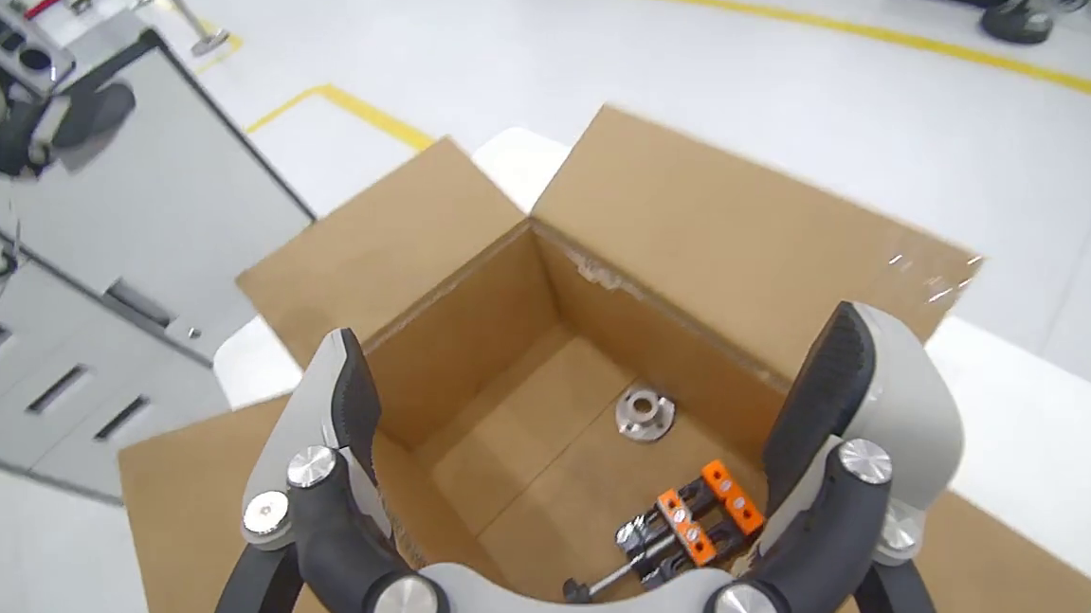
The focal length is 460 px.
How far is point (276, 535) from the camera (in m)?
0.08
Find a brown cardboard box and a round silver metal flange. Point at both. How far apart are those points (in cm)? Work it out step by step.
Brown cardboard box: pixel (666, 261), depth ≈ 33.3 cm
Round silver metal flange: pixel (645, 414), depth ≈ 42.9 cm
Difference in the image plane ≈ 14.1 cm
Depth difference = 42.9 - 33.3 = 9.6 cm
Straight-line distance = sqrt(difference in the image plane^2 + depth difference^2) = sqrt(14.1^2 + 9.6^2) = 17.1 cm
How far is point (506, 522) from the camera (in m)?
0.40
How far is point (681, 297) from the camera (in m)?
0.32
